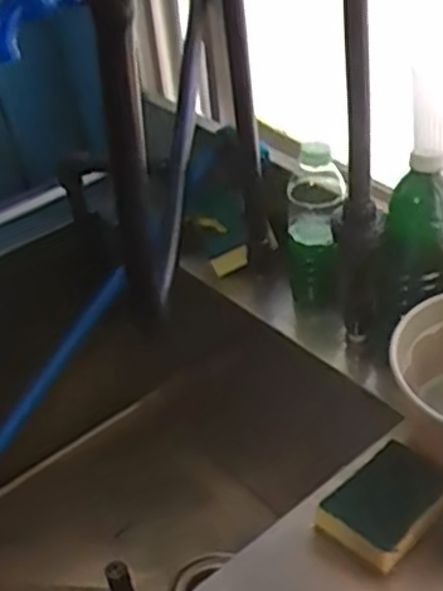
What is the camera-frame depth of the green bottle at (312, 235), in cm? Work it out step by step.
Edge pixels: (316, 141), (316, 308)
Real span parallel to the image plane ~ 16.5 cm
Span in the image = 308 - 141 = 167 px
Focal length ~ 780 px
Distance = focal length * real span / span in the image = 780 * 16.5 / 167 = 77.1 cm
